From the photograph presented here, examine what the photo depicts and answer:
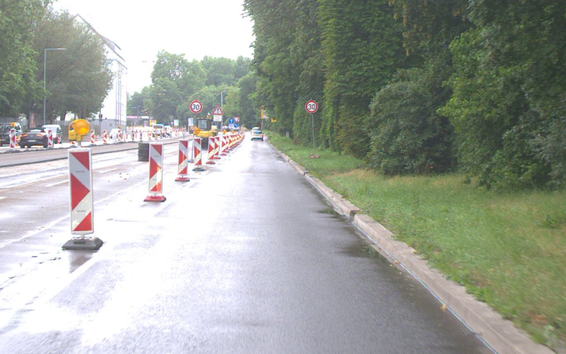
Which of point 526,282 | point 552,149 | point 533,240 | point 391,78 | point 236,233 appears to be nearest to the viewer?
point 526,282

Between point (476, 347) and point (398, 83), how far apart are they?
33.9 m

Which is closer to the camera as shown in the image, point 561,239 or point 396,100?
point 561,239

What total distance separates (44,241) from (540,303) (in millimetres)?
9606

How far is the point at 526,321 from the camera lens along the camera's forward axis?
10.4 meters

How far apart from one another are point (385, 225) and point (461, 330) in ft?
35.9

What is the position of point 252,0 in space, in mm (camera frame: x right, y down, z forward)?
(-1441, -8226, 66399)

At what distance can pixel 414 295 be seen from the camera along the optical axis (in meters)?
13.3

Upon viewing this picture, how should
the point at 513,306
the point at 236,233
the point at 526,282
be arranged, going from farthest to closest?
the point at 236,233
the point at 526,282
the point at 513,306

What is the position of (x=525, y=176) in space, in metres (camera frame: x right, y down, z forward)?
(4.60, 0.00, 26.87)

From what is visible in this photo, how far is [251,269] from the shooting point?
15.7 m

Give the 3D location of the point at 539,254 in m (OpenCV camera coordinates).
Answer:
(2.68, 0.80, 14.81)

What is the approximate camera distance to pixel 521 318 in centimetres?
1056

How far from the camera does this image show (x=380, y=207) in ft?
87.1

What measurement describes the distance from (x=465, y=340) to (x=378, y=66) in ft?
112

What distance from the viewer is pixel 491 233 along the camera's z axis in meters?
17.3

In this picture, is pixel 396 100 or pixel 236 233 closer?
pixel 236 233

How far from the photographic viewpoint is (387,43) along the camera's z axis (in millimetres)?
44324

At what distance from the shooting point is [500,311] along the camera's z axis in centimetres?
1126

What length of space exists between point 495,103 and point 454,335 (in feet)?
59.4

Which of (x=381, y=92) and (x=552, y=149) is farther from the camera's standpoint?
(x=381, y=92)

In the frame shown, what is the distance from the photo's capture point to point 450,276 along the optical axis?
45.9 feet

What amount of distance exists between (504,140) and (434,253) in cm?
1462
